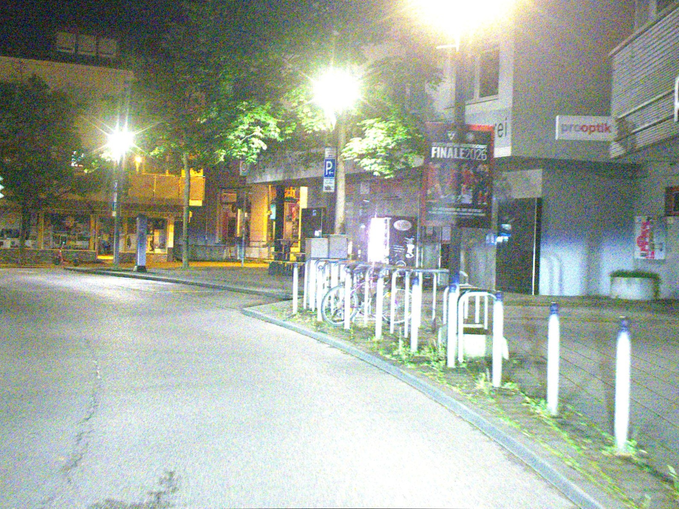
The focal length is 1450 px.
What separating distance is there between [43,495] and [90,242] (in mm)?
63992

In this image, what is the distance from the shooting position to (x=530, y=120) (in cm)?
3406

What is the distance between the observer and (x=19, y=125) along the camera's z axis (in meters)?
67.8

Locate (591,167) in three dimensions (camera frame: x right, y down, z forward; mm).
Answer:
(6060, -2068, 34932)

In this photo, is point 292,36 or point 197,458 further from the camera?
point 292,36

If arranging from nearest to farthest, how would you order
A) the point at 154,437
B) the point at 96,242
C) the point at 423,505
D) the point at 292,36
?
the point at 423,505, the point at 154,437, the point at 292,36, the point at 96,242

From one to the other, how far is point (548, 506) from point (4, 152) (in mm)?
57009

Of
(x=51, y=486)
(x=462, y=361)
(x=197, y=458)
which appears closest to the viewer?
(x=51, y=486)

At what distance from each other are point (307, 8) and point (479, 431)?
2366 cm

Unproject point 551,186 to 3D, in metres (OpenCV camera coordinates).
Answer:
(5.05, -1.62, 34.72)

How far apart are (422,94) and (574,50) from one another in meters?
6.47

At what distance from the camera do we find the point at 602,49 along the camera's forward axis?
3468 centimetres

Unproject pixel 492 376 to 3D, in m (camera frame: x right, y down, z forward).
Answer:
(1.58, 1.25, 15.01)

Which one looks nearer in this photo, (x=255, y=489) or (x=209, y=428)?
(x=255, y=489)

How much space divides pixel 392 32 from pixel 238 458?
26.2m

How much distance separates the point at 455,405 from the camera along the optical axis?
12956 millimetres

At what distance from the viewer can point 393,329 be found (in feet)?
71.5

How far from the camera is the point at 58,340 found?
67.7ft

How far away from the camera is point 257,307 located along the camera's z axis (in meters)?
29.0

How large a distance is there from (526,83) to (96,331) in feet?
50.0

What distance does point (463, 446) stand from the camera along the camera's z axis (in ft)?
35.3

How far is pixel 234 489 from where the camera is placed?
29.2 ft
